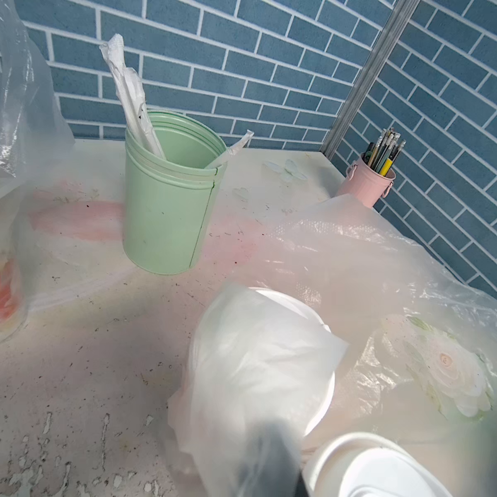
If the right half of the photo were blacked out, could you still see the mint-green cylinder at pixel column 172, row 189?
yes
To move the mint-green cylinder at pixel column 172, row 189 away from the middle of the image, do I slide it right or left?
left
